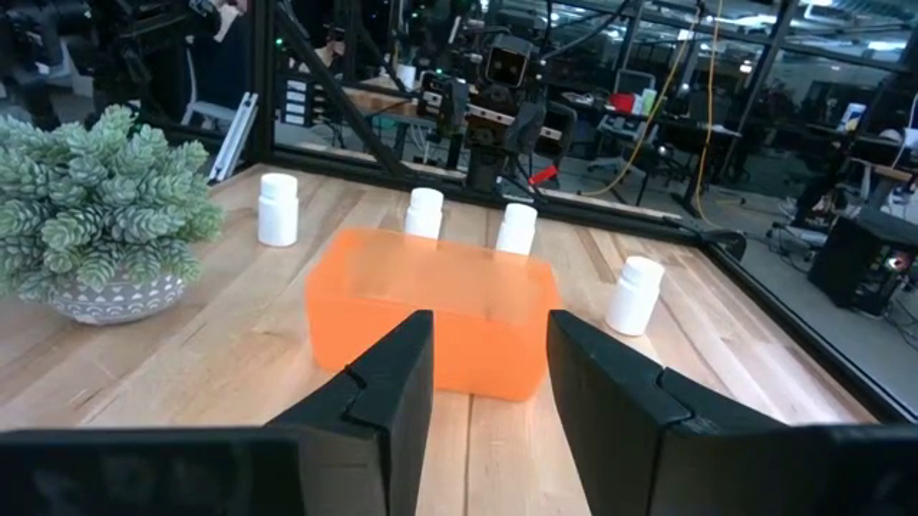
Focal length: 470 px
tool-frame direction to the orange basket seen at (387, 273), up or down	down
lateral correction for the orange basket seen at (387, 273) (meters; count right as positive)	-0.07
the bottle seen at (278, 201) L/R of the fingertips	left
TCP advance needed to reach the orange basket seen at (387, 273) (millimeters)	290
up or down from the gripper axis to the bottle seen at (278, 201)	down
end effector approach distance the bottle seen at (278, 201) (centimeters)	38
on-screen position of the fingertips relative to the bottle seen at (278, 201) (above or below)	below
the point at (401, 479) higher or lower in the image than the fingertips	lower
